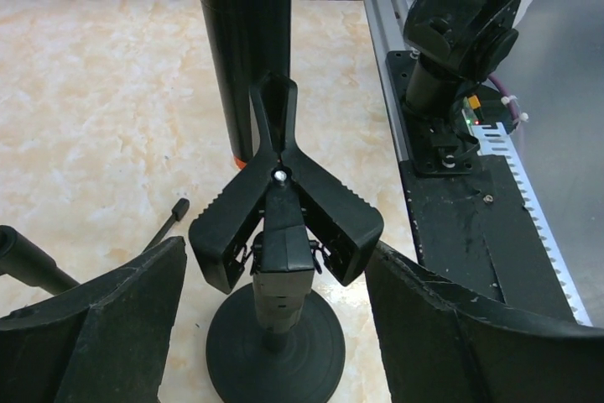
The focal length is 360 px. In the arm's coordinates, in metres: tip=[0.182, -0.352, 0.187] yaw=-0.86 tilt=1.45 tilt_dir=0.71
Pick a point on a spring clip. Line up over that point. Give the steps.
Spring clip: at (278, 214)
Where the gripper would land: (271, 248)
Error right in the image ~ 0.004 m
Error up in the image ~ -0.014 m (measured parallel to the ground, though from here the point appears above the landing spot)
Image right, in the arm's axes = (cos(yaw), sin(yaw)) = (cos(-0.86), sin(-0.86)) = (0.652, -0.758)
Image up, in the arm's axes = (-sin(yaw), cos(yaw)) = (0.758, 0.652)
Move = error right * image right + error up * image up = 0.004 * (0.652, -0.758) + (-0.014) * (0.758, 0.652) = (-0.008, -0.012) m
New position = tip + move = (0.182, -0.352) + (-0.008, -0.012) = (0.174, -0.364) m
Length of the move = sqrt((-0.008)**2 + (-0.012)**2) = 0.014 m
Lined up before the move (within 0.02 m)? 0.014 < 0.02, so yes
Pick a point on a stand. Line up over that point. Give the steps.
Stand: at (275, 348)
Where the gripper would land: (271, 248)
Error right in the image ~ -0.004 m
Error up in the image ~ -0.008 m
Image right, in the arm's axes = (cos(yaw), sin(yaw)) = (cos(-0.86), sin(-0.86)) = (0.652, -0.758)
Image up, in the arm's axes = (-sin(yaw), cos(yaw)) = (0.758, 0.652)
Move = error right * image right + error up * image up = -0.004 * (0.652, -0.758) + (-0.008) * (0.758, 0.652) = (-0.009, -0.002) m
New position = tip + move = (0.182, -0.352) + (-0.009, -0.002) = (0.173, -0.354) m
Length of the move = sqrt((-0.009)**2 + (-0.002)**2) = 0.009 m
Lined up before the move (within 0.02 m)? 0.009 < 0.02, so yes
